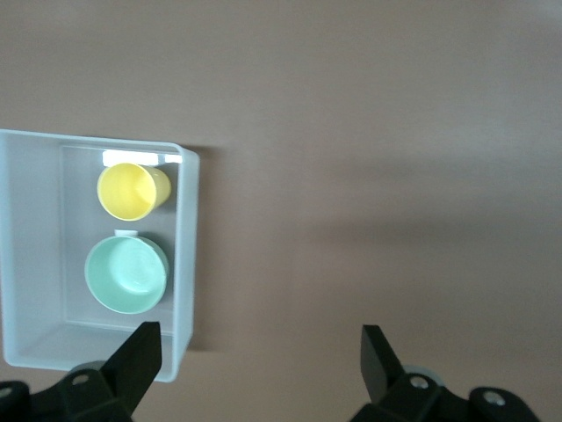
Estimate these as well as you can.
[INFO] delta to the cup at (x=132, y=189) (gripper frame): 0.213 m to the left, then 0.070 m up, then 0.341 m forward.
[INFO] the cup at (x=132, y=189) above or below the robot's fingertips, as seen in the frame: Above.
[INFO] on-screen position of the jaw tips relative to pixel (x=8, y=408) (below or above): Above.
